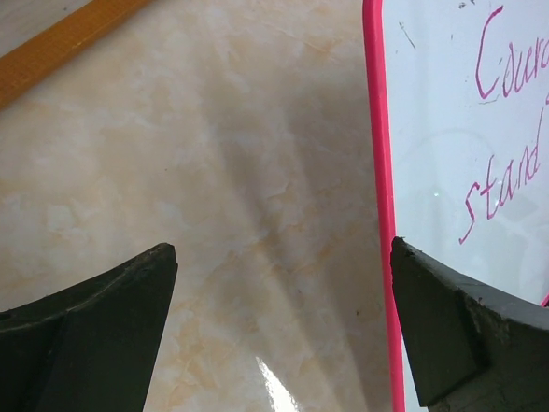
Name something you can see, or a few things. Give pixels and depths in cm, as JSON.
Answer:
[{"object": "writing", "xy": [533, 161], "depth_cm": 25.9}]

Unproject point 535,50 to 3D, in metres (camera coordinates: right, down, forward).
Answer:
(0.164, -0.097, 0.224)

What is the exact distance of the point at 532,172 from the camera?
0.26 meters

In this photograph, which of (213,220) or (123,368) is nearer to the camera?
(123,368)

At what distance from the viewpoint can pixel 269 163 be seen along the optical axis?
0.981 ft

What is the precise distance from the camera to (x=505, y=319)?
70 mm

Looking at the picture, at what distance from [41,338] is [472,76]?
0.21 metres

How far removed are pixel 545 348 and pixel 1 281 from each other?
23.7cm

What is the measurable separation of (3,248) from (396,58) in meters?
0.22

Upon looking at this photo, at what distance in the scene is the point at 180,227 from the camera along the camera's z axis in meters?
0.25

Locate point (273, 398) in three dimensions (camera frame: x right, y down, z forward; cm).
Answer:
(-0.1, 12.7, 24.0)

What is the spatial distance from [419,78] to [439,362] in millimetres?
116

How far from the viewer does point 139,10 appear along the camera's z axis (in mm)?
288

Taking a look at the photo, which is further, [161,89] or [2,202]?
[161,89]

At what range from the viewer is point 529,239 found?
0.955ft

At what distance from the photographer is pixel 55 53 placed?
23.7cm

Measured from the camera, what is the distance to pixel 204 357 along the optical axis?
0.23 meters

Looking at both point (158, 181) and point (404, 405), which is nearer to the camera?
point (404, 405)
